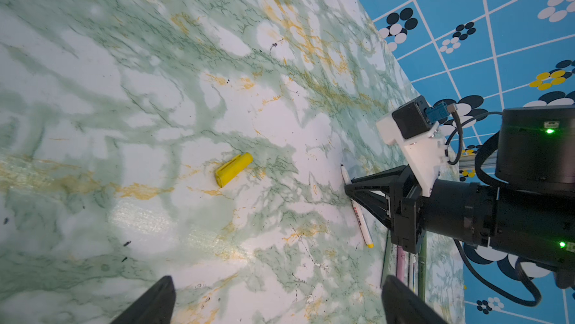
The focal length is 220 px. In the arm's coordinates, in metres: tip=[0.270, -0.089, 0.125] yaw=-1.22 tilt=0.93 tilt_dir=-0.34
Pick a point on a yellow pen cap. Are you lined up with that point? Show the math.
Yellow pen cap: pixel (234, 166)
Where the gripper would land if lowered straight down: (187, 252)
Error right in the picture ≈ 0.035 m
Error up in the picture ≈ 0.069 m
Picture right, in the arm's axes = (cos(yaw), sin(yaw)) = (cos(-1.22), sin(-1.22)) = (0.344, -0.939)
Picture up, in the arm's axes = (-sin(yaw), cos(yaw)) = (0.939, 0.344)
Move = error right × picture right + error up × picture up = 0.035 × (0.344, -0.939) + 0.069 × (0.939, 0.344) = (0.077, -0.009) m
New position = tip + move = (0.270, -0.089) + (0.077, -0.009) = (0.347, -0.098) m
Distance to move = √(0.077² + (-0.009)²) = 0.078 m
Lined up (within 0.02 m)? 0.078 ≥ 0.02, so no
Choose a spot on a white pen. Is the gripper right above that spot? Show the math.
White pen: pixel (345, 173)
Where the gripper would land if lowered straight down: (187, 252)
Error right in the picture ≈ 0.218 m
Error up in the picture ≈ 0.080 m
Picture right, in the arm's axes = (cos(yaw), sin(yaw)) = (cos(-1.22), sin(-1.22)) = (0.344, -0.939)
Picture up, in the arm's axes = (-sin(yaw), cos(yaw)) = (0.939, 0.344)
Move = error right × picture right + error up × picture up = 0.218 × (0.344, -0.939) + 0.080 × (0.939, 0.344) = (0.150, -0.177) m
New position = tip + move = (0.270, -0.089) + (0.150, -0.177) = (0.420, -0.266) m
Distance to move = √(0.150² + (-0.177)²) = 0.232 m
Lined up (within 0.02 m)? 0.232 ≥ 0.02, so no
